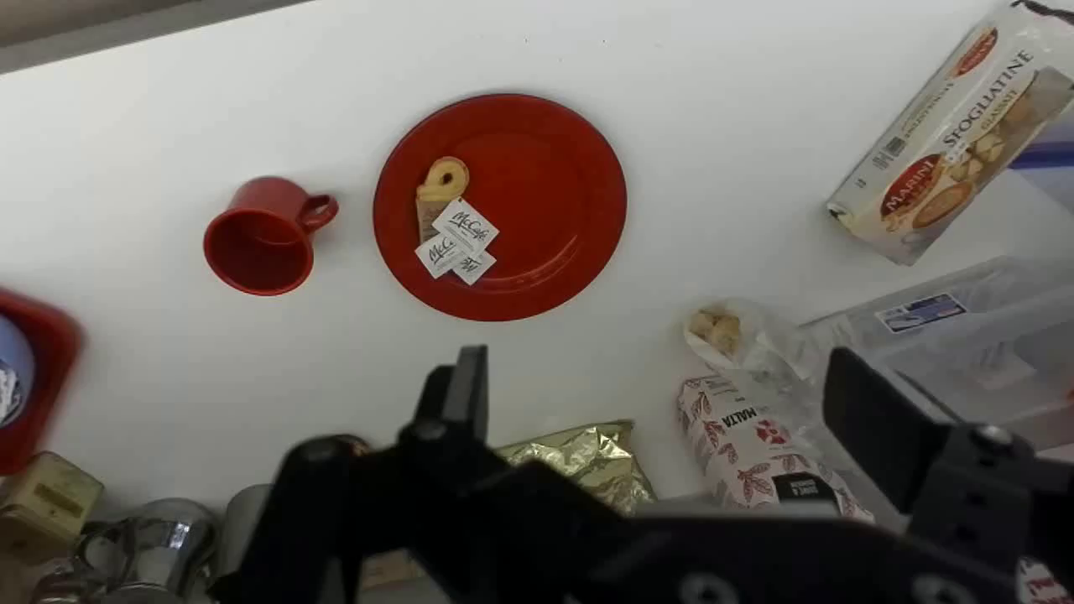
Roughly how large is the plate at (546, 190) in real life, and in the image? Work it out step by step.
Physical size ≈ 25.0 cm
Opposite edges: (373, 207), (626, 207)
Apparent size = 626 − 373 = 253 px
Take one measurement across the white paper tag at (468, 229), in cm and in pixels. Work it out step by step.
Physical size ≈ 5.5 cm
Opposite edges: (445, 209), (486, 245)
Apparent size = √((486 − 445)² + (245 − 209)²) = 55 px
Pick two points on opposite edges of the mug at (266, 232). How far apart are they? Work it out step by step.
Physical size ≈ 11.0 cm
Opposite edges: (240, 290), (290, 181)
Apparent size = √((290 − 240)² + (290 − 181)²) = 120 px
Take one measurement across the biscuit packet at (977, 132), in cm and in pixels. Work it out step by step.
Physical size ≈ 10.4 cm
Opposite edges: (928, 83), (1009, 163)
Apparent size = √((1009 − 928)² + (163 − 83)²) = 114 px
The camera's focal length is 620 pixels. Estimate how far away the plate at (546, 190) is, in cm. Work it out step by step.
Distance from the camera = focal length × physical size / apparent size = 620 × 25.0 / 253 = 61.3 cm
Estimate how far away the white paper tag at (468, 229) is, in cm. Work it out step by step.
Distance from the camera = focal length × physical size / apparent size = 620 × 5.5 / 55 = 62.0 cm
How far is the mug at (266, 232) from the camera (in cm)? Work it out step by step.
Distance from the camera = focal length × physical size / apparent size = 620 × 11.0 / 120 = 56.8 cm
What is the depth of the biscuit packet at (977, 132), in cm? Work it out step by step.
Distance from the camera = focal length × physical size / apparent size = 620 × 10.4 / 114 = 56.6 cm
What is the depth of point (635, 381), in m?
0.795
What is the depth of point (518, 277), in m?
0.667
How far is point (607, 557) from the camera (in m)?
0.078
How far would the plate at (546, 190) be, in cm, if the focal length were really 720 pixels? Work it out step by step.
Distance from the camera = focal length × physical size / apparent size = 720 × 25.0 / 253 = 71.1 cm
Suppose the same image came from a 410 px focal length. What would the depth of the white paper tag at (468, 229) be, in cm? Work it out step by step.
Distance from the camera = focal length × physical size / apparent size = 410 × 5.5 / 55 = 41.0 cm
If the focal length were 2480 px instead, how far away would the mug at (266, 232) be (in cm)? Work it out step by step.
Distance from the camera = focal length × physical size / apparent size = 2480 × 11.0 / 120 = 227.3 cm
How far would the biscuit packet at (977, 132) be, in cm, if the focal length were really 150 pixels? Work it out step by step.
Distance from the camera = focal length × physical size / apparent size = 150 × 10.4 / 114 = 13.7 cm
